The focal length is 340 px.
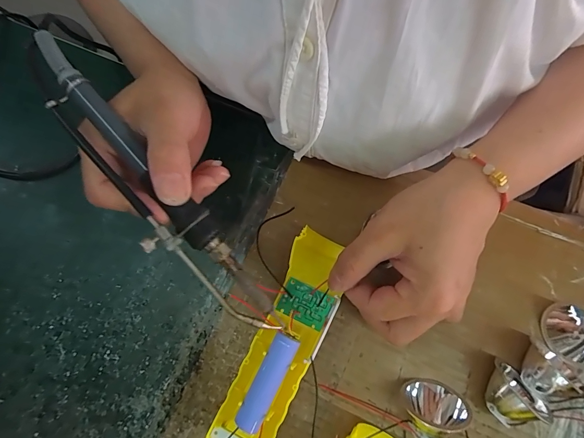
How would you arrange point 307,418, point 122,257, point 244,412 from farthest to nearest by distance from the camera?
point 122,257 → point 307,418 → point 244,412

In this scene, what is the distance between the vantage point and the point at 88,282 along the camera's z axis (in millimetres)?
272

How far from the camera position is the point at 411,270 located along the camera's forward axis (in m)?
0.20

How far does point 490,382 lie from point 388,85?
8.20 inches

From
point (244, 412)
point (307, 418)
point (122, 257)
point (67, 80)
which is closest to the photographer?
point (67, 80)

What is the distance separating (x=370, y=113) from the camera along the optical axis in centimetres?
20.4

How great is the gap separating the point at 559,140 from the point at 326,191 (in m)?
0.15

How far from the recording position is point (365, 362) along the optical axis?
0.826 ft

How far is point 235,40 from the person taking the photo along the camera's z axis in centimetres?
19.1

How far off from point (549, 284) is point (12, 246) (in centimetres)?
42.0

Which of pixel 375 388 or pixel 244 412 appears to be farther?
pixel 375 388

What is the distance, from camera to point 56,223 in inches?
11.13

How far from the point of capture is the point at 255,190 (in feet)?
0.96

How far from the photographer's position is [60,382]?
0.25 meters

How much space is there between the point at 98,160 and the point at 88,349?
0.16m

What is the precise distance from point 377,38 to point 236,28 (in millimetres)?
76

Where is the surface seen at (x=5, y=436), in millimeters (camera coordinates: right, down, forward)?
(-200, 152, 239)

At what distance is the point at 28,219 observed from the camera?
279mm

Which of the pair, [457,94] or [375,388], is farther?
[375,388]

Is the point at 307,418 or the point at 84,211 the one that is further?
the point at 84,211

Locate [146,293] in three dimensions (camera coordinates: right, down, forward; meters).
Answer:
(-0.115, 0.059, 0.270)

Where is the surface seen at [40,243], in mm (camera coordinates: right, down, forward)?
(-204, 20, 277)

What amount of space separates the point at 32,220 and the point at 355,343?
0.28 metres
